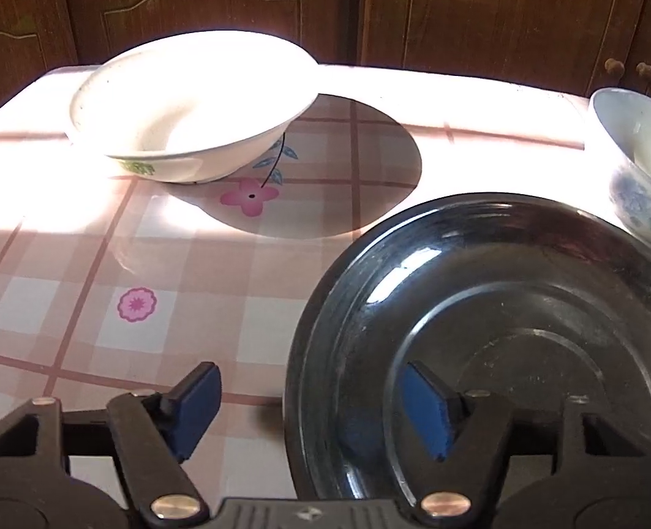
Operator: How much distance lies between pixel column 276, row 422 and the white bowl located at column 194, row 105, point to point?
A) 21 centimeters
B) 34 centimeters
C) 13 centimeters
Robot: A
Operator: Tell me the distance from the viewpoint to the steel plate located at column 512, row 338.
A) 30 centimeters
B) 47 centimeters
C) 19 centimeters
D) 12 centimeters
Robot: C
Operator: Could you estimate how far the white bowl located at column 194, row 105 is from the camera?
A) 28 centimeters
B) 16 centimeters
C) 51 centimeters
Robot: A
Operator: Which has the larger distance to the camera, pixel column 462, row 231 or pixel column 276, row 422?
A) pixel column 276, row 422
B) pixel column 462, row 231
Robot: B
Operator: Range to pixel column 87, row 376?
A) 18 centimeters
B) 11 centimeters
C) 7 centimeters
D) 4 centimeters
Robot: A
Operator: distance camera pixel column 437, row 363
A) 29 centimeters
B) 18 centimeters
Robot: B
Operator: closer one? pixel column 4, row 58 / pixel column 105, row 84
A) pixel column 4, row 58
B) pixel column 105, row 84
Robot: B
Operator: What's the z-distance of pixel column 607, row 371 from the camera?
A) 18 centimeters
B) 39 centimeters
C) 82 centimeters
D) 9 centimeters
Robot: A
